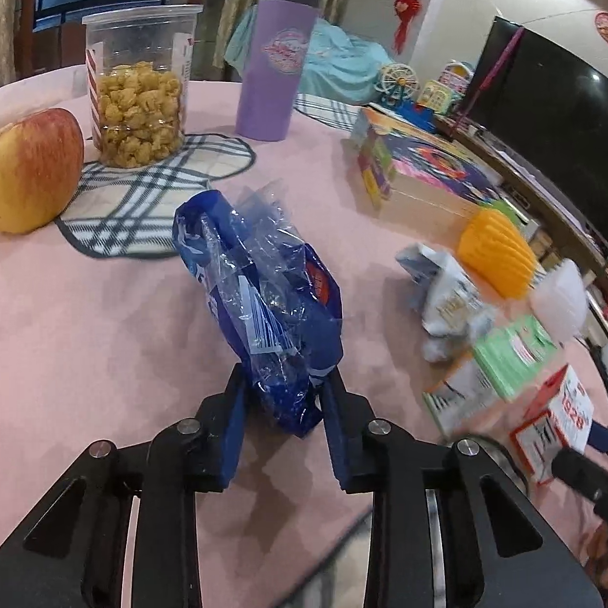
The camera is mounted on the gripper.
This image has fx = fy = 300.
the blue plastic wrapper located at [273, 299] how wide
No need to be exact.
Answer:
4 cm
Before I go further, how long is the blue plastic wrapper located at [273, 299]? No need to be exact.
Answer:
8 cm
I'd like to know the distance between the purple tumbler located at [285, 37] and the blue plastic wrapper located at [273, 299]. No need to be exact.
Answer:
27 cm
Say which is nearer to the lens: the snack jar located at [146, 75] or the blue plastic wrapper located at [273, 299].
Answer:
the blue plastic wrapper
